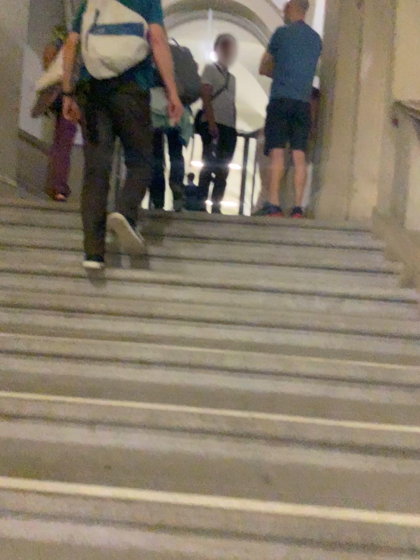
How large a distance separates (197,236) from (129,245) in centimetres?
101

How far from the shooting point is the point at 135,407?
1732mm

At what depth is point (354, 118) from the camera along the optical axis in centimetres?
359

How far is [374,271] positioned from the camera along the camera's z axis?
2936mm

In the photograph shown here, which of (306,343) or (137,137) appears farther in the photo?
(137,137)

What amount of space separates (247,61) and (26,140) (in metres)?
2.32

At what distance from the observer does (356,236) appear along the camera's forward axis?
343 cm

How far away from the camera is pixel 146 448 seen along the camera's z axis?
1557 mm

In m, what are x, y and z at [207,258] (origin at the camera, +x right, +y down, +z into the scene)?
(-0.01, -0.10, 3.02)

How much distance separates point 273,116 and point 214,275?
1.53 metres

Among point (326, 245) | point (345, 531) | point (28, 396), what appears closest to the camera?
point (345, 531)

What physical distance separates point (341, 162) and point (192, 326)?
2224mm

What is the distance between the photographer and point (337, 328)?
2.37 m

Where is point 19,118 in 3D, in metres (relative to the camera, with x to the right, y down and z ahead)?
(-1.80, -1.48, 4.39)

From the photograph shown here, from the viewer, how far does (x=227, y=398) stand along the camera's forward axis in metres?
1.88

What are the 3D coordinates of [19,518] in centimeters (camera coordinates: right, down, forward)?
(-52, 67, 127)

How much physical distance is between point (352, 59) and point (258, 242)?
1781mm

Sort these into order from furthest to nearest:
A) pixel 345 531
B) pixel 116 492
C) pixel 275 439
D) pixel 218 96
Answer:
pixel 218 96 > pixel 275 439 > pixel 116 492 > pixel 345 531

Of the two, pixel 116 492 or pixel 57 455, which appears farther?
pixel 57 455

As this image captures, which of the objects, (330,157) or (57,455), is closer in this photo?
(57,455)

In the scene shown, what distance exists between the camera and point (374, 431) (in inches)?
64.6

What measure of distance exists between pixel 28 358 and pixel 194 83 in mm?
2624

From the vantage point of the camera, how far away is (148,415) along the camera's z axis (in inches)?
66.7
